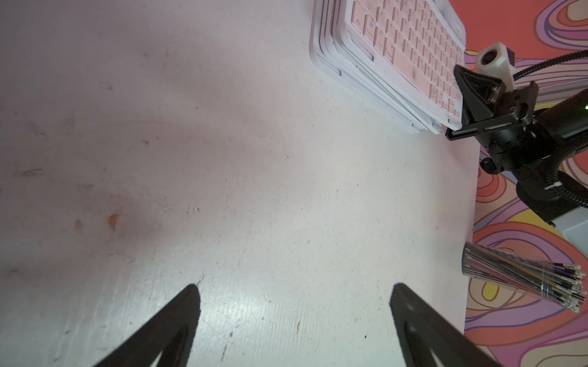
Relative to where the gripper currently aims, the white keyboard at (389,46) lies 9 centimeters right and 11 centimeters up.
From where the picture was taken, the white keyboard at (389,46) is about 20 centimeters away.
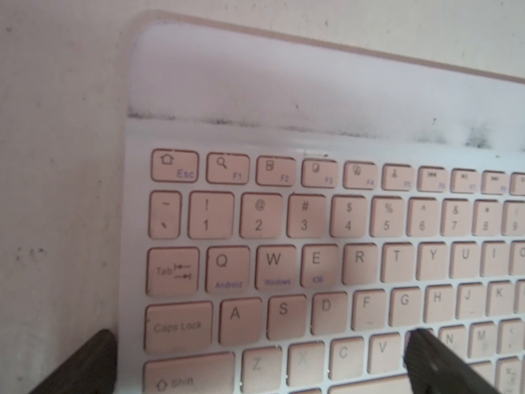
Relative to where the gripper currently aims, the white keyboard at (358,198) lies 4 centimeters right and 3 centimeters up.
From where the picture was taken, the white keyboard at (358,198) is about 11 centimeters away.
